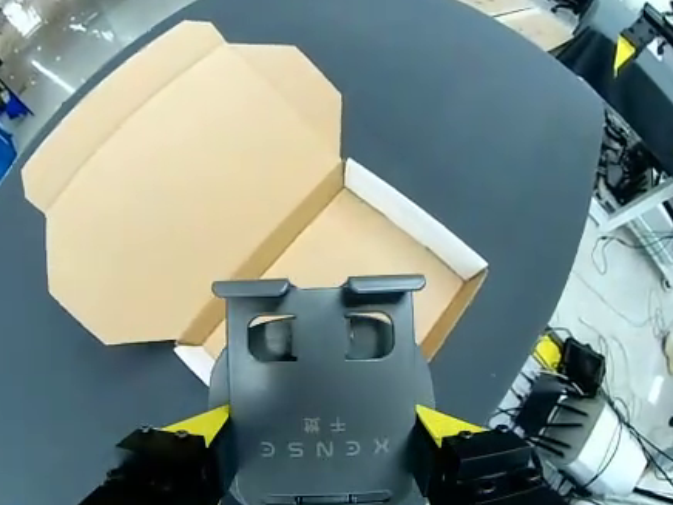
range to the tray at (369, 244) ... 0.272 m
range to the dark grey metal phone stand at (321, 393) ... 0.085 m
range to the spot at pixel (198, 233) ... 0.213 m
